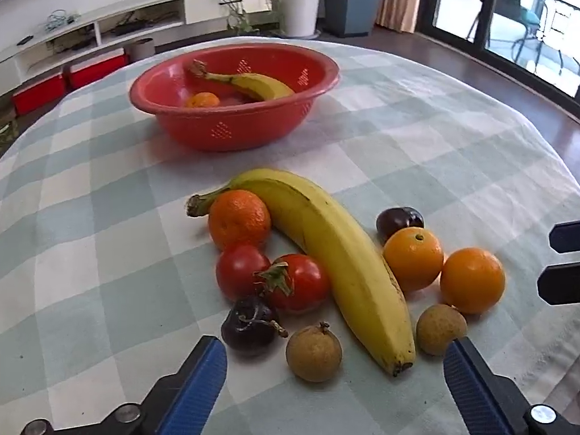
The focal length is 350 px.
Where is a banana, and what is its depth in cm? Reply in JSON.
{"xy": [305, 212], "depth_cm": 20.7}
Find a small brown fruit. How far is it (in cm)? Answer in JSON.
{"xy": [311, 351], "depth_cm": 15.6}
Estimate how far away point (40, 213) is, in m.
0.223
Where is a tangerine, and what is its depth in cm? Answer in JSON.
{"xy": [239, 215], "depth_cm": 20.0}
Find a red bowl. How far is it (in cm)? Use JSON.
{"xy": [236, 125], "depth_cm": 24.6}
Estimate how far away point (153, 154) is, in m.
0.284
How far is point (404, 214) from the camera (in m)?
0.220
